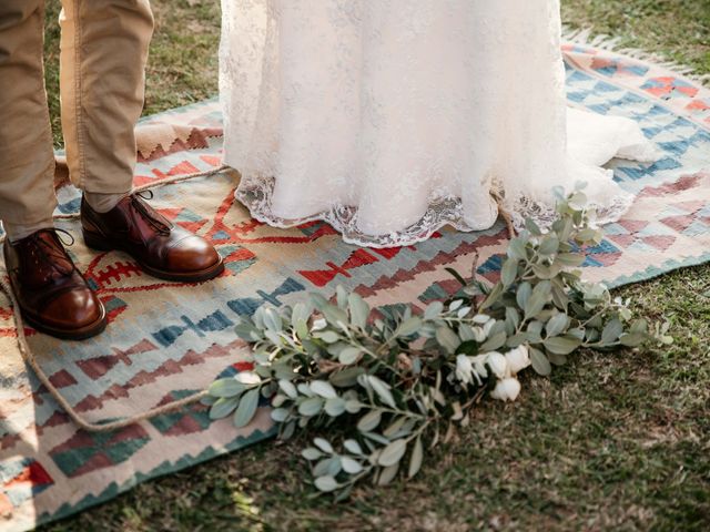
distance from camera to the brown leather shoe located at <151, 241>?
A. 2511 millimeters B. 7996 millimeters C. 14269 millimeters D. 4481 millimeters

A

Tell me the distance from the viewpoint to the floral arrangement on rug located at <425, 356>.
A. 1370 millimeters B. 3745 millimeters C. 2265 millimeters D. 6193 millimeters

C

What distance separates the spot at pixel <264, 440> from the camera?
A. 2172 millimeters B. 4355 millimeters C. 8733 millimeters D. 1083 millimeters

A

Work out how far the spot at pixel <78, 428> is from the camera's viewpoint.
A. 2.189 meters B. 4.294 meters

A

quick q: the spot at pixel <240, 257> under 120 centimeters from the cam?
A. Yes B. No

B

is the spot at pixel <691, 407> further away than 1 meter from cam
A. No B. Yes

B

